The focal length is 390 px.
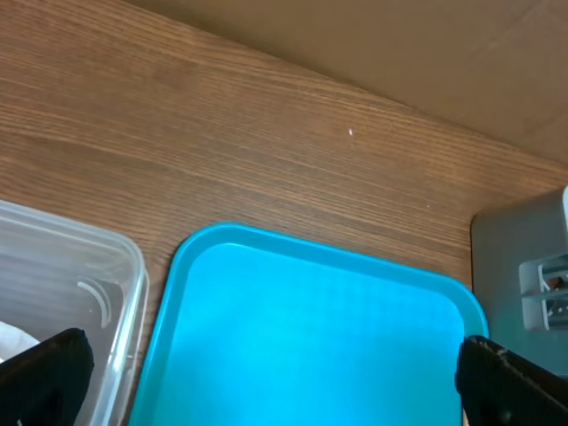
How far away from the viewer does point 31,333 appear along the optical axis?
26.6 centimetres

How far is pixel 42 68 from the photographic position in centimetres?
33.4

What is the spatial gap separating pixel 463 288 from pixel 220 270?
23.7 cm

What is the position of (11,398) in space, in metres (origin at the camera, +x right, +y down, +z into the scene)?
(-0.048, 0.033, 0.066)

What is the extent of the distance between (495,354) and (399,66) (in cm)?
38.4

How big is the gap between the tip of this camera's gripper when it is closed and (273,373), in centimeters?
23.7

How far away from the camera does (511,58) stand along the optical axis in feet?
1.24

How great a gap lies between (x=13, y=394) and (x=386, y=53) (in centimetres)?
41.4

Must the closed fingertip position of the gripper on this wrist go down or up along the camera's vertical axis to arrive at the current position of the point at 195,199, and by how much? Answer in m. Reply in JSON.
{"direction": "up", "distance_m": 0.046}

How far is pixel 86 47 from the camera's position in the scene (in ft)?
1.16

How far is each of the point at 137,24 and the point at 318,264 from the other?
297mm

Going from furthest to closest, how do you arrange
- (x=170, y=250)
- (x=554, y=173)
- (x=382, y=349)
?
(x=554, y=173) → (x=382, y=349) → (x=170, y=250)

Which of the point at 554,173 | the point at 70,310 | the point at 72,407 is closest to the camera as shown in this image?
the point at 72,407

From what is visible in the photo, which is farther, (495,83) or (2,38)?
(495,83)

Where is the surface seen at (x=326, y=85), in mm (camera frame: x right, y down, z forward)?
(47, -142, 431)

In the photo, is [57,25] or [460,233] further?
[460,233]

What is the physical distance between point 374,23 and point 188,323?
31.9 centimetres

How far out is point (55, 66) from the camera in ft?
1.11

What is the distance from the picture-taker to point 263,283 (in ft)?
1.09

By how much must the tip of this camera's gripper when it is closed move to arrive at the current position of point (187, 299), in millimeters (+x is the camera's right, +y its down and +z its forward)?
(-75, 36, 213)

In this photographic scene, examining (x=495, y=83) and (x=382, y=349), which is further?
(x=495, y=83)

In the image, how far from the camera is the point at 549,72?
0.39 m

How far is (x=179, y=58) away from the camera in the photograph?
0.38 metres

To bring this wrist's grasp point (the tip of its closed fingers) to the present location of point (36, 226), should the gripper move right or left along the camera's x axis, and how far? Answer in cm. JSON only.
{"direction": "left", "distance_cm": 13.0}

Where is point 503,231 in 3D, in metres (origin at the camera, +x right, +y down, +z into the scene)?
(0.220, 0.019, 0.389)

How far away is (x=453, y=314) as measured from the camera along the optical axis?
1.253 feet

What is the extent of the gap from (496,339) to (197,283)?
28.3cm
